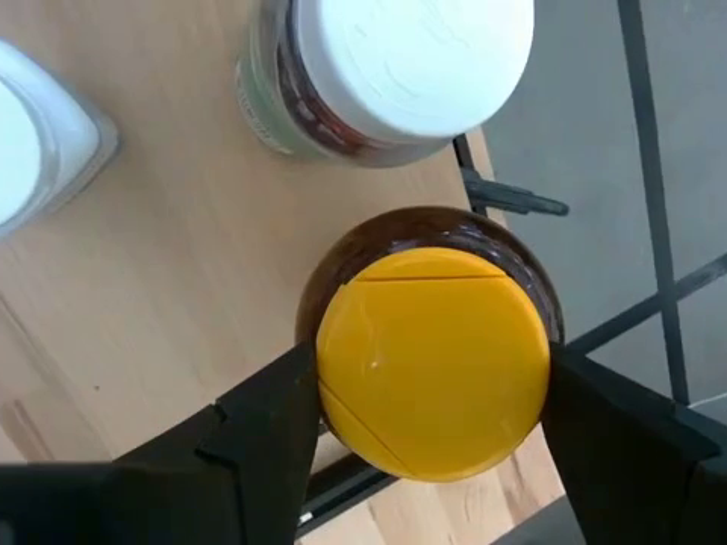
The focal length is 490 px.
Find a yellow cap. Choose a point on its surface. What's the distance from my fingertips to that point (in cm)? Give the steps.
Where the fingertips would meet: at (433, 359), depth ~ 10.9 cm
Yellow cap: at (432, 345), depth ~ 9.5 cm
Ahead = object depth - fingertip depth = 9.5 - 10.9 = -1.4 cm
Right of the fingertips ~ -0.2 cm
Down from the fingertips ~ -0.5 cm
Straight-line distance = sqrt(ahead**2 + right**2 + down**2) = sqrt((-1.4)**2 + (-0.2)**2 + (-0.5)**2) = 1.5 cm
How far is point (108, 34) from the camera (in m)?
0.178
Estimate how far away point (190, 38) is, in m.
0.188
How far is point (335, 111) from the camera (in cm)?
10.8
